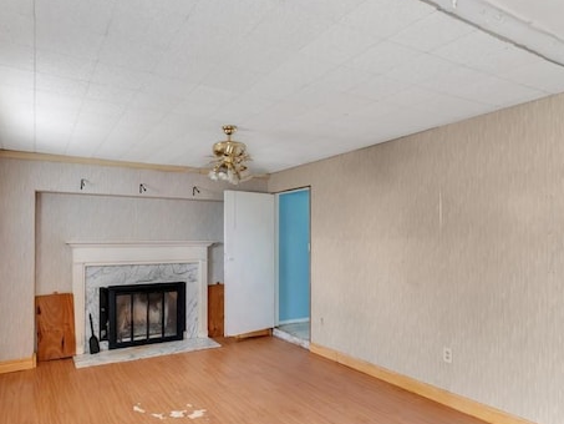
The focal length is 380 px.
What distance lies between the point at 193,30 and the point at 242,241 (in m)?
3.50

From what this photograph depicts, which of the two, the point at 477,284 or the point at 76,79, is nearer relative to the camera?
the point at 76,79

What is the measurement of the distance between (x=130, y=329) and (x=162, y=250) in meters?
1.06

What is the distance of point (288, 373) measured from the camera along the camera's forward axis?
12.5ft

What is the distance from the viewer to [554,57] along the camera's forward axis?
216cm

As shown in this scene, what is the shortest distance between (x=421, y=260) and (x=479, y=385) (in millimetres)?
1028

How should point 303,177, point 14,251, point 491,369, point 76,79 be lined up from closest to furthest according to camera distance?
point 76,79
point 491,369
point 14,251
point 303,177

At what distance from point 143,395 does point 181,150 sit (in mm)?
2350

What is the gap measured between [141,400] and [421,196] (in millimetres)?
2945

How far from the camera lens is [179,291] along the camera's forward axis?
482cm

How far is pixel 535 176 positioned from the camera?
277 cm

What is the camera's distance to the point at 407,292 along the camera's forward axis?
3.51m

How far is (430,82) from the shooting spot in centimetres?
239

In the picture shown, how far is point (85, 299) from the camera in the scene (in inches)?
167

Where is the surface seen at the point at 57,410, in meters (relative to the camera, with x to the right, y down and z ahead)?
(-1.75, 1.55, 2.72)

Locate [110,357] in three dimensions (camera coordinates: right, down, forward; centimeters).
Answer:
(-194, 164, 403)

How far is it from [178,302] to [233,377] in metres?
1.53

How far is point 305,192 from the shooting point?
5.94 metres

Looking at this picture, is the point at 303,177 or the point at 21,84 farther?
the point at 303,177

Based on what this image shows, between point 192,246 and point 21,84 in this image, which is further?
point 192,246

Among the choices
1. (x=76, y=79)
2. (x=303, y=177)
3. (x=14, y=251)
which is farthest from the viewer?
(x=303, y=177)

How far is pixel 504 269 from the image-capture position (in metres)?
2.87

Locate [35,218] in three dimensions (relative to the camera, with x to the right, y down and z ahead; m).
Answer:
(-2.77, 0.07, 3.98)
